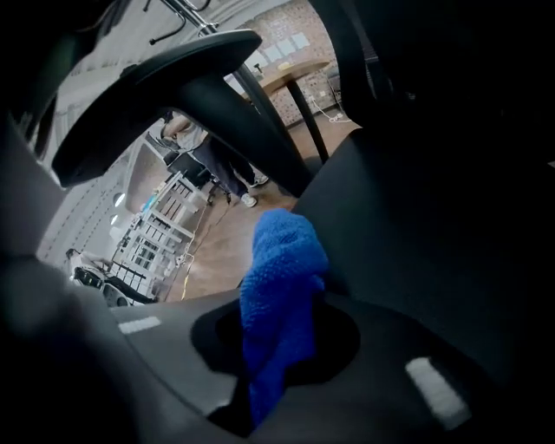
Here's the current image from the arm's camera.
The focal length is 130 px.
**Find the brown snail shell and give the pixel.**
brown snail shell not visible

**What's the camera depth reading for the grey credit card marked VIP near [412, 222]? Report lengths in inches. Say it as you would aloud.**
no grey credit card marked VIP in this image

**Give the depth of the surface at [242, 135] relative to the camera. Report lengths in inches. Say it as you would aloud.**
five inches

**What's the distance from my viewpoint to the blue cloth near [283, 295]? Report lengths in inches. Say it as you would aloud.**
three inches

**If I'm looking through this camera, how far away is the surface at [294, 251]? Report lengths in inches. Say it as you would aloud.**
three inches

